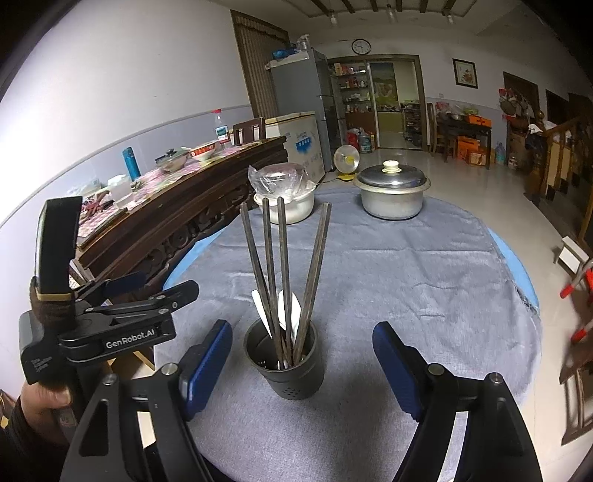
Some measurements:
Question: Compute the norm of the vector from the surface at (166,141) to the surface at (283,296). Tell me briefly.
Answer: Roughly 174cm in a straight line.

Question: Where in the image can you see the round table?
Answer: (407,267)

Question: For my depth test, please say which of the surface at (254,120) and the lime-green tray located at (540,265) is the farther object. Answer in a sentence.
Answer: There isn't a lime-green tray in this view.

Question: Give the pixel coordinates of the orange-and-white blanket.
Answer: I can't see the orange-and-white blanket here.

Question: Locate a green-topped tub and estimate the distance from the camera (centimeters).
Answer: I don't see any green-topped tub in this image.

